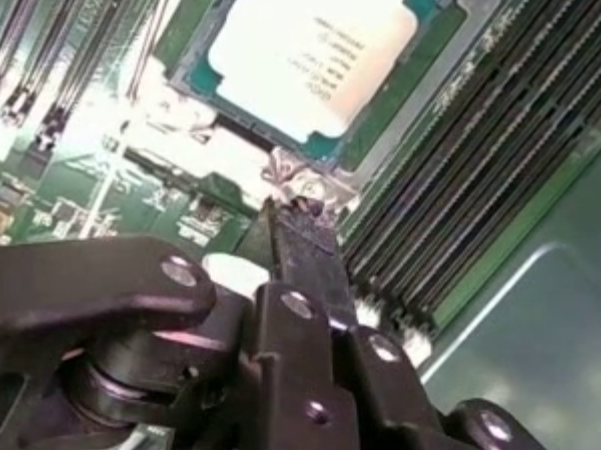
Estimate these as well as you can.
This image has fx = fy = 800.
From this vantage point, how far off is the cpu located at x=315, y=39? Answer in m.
0.207 meters.

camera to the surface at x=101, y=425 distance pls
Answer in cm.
10.7 centimeters.

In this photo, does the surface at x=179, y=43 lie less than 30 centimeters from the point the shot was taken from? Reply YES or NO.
YES.

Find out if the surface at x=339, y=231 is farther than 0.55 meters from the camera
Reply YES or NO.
NO.

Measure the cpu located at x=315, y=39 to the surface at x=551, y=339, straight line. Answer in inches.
4.0 inches.

